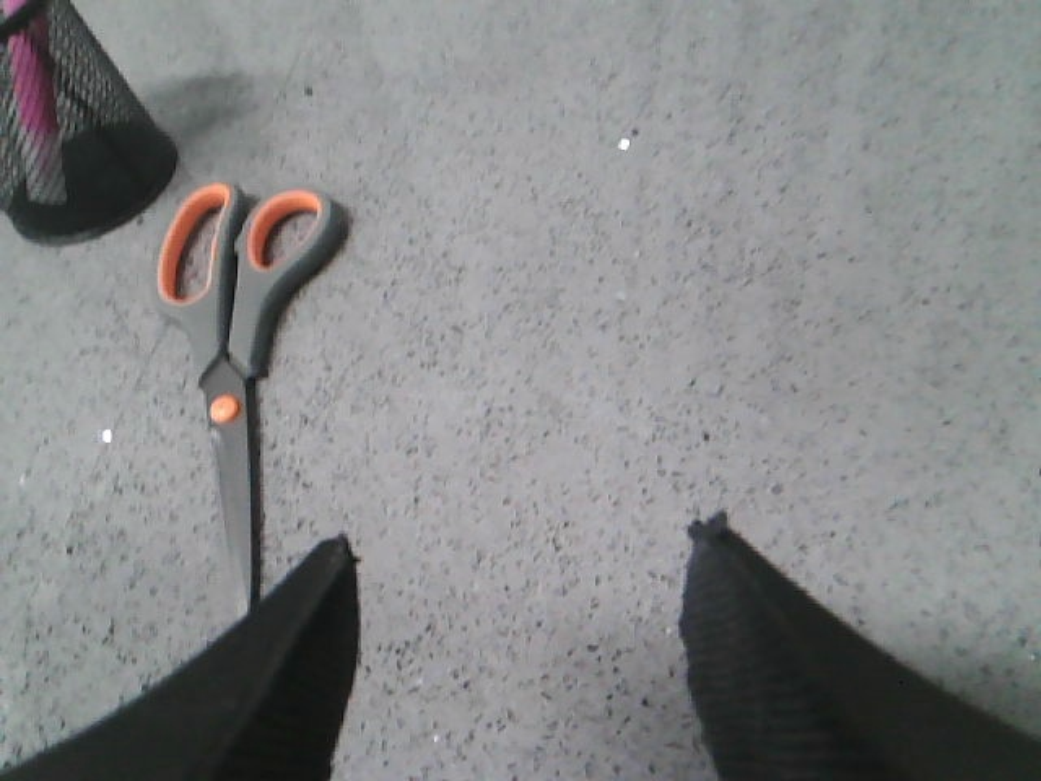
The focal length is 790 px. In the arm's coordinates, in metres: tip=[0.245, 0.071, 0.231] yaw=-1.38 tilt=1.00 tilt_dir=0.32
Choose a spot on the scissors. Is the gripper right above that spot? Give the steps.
Scissors: pixel (230, 318)
Where the gripper would land: (628, 749)
Gap right in the picture: about -0.137 m
Gap up in the picture: about 0.161 m
Picture right, in the arm's axes = (cos(yaw), sin(yaw)) = (cos(-1.38), sin(-1.38)) = (0.190, -0.982)
Picture up, in the arm's axes = (-sin(yaw), cos(yaw)) = (0.982, 0.190)
Move = gap right * picture right + gap up * picture up = -0.137 * (0.190, -0.982) + 0.161 * (0.982, 0.190) = (0.132, 0.165) m
Goal = tip + move = (0.245, 0.071) + (0.132, 0.165) = (0.377, 0.236) m
Length of the move = sqrt(0.132^2 + 0.165^2) = 0.211 m
Lined up (within 0.02 m)? 0.211 >= 0.02, so no
